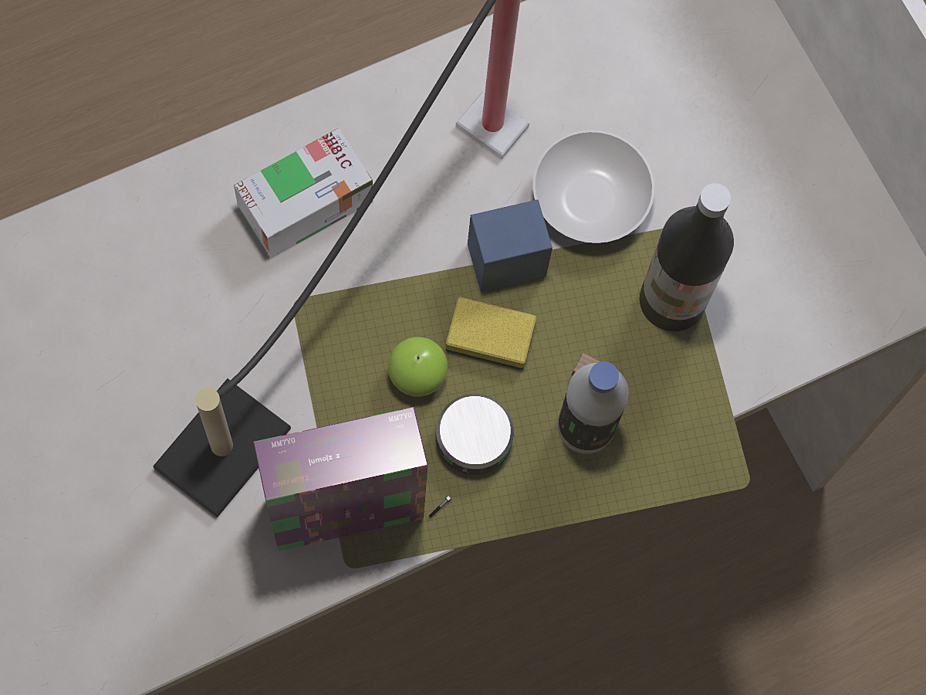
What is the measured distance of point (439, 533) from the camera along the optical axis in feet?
6.832

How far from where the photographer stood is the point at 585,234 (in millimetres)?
2183

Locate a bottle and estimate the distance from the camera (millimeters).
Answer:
[593,407], 1979 millimeters

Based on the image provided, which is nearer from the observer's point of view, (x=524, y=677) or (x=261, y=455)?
(x=261, y=455)

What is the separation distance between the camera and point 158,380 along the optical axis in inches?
83.67

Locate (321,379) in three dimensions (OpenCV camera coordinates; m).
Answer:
(-0.157, 0.036, 2.132)

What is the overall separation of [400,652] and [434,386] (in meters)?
0.867

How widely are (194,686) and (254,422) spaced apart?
85.6 cm

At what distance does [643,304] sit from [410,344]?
0.272 meters

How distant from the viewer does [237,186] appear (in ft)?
6.992

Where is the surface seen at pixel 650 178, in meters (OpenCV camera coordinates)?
(0.213, -0.192, 2.181)

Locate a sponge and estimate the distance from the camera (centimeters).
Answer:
[490,333], 212.9 centimeters

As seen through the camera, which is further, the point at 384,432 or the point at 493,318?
the point at 493,318

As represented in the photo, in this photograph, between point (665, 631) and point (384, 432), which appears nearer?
point (384, 432)

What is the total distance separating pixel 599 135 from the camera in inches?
86.52

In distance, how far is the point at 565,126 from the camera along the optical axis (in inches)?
88.19

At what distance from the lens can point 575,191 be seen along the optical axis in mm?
2210

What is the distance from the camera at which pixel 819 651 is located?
287.7 cm

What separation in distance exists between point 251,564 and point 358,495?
0.688ft
